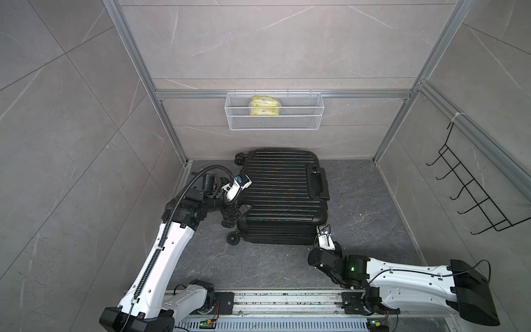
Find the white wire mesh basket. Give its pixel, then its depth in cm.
(254, 111), 88.1 cm
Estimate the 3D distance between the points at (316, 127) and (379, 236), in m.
0.581
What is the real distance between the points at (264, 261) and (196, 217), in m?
0.488
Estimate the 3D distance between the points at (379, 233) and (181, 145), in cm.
115.0
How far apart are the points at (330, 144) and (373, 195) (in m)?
0.370
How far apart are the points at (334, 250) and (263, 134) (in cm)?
70.4
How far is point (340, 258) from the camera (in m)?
0.614
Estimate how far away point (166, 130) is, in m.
1.065
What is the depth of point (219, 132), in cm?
111.8
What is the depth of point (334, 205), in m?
1.030
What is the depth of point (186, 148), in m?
1.226
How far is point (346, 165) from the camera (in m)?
1.208
